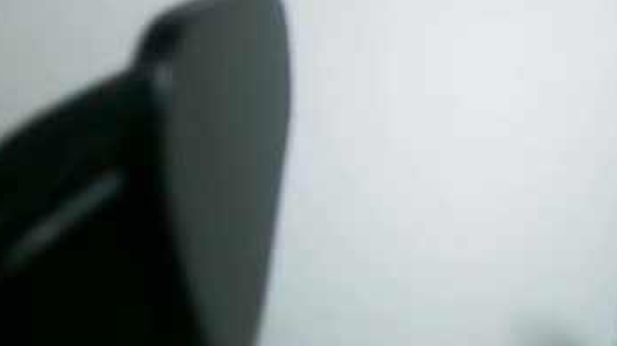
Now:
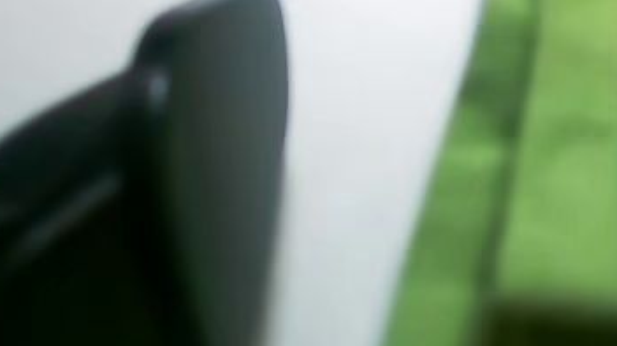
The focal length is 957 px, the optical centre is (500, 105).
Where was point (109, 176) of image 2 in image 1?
on the gripper
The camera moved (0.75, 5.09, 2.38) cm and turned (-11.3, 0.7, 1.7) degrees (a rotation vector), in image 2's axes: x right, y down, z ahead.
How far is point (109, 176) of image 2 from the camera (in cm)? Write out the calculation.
Same point in image 1: it moves with the camera, so can't triangulate
Estimated depth ≈ 7.8 cm
